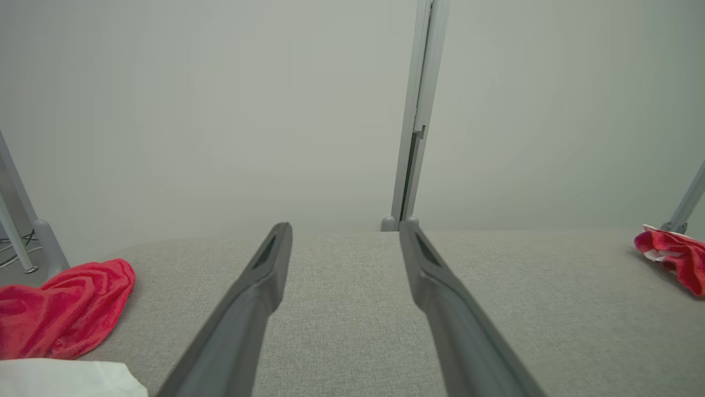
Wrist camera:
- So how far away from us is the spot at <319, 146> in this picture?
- about 68.2cm
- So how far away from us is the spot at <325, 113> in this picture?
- about 65.1cm
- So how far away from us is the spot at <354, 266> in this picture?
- about 36.3cm
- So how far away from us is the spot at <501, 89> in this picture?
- about 67.8cm
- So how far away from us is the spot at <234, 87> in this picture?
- about 60.0cm
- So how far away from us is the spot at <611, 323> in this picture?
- about 28.6cm
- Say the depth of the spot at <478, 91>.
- about 67.4cm
